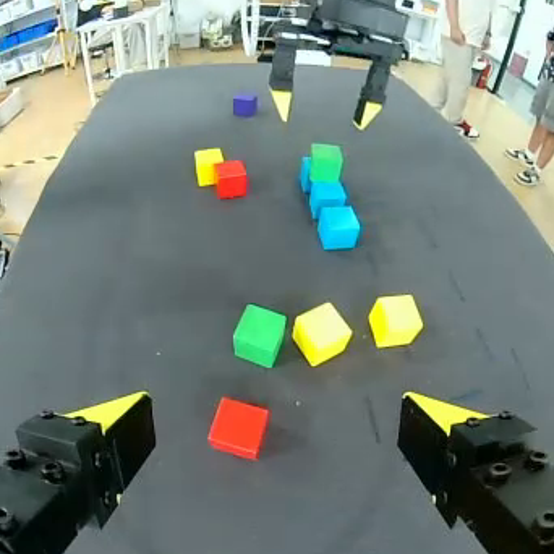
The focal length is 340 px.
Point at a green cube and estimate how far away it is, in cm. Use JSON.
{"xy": [258, 334], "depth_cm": 23.2}
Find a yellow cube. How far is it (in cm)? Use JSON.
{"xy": [396, 321], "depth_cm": 24.8}
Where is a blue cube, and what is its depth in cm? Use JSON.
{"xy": [337, 221], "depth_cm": 31.2}
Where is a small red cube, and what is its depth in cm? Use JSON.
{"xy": [240, 423], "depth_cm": 19.2}
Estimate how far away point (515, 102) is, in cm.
308.5
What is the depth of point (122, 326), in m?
0.257
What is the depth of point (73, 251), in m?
0.299
